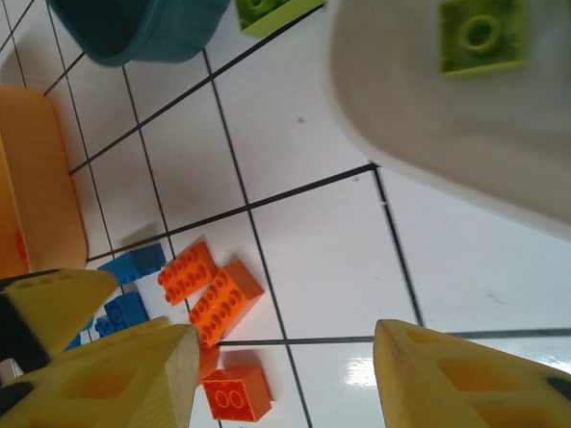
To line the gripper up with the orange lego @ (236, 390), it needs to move 3 centimetres left.
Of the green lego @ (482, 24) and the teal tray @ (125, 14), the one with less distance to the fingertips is the green lego.
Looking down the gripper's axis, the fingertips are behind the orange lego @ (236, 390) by 12 centimetres.
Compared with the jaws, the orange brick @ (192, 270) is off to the left.
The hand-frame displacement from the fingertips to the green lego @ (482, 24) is 8 centimetres right, 7 centimetres up and 11 centimetres forward.
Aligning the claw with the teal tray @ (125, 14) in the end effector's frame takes 13 centimetres left and 7 centimetres up.
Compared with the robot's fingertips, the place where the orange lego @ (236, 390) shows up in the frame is lower.
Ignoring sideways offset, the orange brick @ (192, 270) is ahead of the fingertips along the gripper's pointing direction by 18 centimetres.
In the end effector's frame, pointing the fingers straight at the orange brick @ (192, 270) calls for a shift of 7 centimetres left and 11 centimetres down.
